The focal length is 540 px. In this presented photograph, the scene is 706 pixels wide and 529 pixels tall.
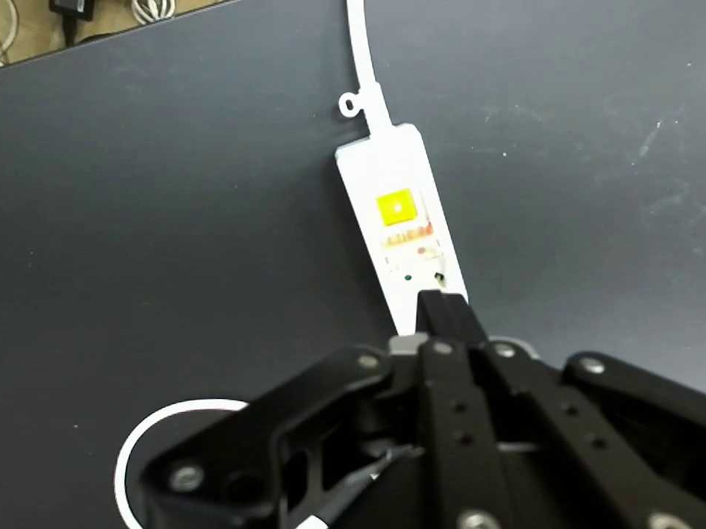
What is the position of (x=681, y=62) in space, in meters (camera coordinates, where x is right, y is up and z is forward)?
(0.200, 0.123, 0.333)

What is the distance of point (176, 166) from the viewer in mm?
339

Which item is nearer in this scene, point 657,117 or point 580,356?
point 580,356

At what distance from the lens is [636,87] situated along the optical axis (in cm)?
33.7

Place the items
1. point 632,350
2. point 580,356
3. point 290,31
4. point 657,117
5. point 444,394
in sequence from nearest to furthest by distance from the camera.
point 444,394 → point 580,356 → point 290,31 → point 657,117 → point 632,350

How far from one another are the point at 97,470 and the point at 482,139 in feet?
1.24

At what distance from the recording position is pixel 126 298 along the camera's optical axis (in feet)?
1.21

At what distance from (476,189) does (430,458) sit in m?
0.29

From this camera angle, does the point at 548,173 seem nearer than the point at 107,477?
Yes

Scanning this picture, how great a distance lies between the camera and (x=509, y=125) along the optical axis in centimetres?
34.1

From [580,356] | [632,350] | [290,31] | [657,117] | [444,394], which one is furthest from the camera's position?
[632,350]

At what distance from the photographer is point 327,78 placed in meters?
0.33

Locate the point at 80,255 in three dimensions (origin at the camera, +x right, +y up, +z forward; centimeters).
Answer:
(-18.2, 0.6, 35.8)

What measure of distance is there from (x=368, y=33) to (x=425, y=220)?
11.5 cm

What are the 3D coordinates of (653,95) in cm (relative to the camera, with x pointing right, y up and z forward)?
(18.7, 10.5, 34.0)

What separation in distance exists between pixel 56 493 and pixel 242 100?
0.34 metres

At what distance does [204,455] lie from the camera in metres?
0.09

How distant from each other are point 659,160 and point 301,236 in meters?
0.24

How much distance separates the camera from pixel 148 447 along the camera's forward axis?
0.41m

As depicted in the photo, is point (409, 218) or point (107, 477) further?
point (107, 477)

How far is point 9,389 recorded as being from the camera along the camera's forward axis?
1.288 feet

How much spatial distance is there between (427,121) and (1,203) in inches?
10.90

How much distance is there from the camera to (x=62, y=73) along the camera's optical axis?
317mm
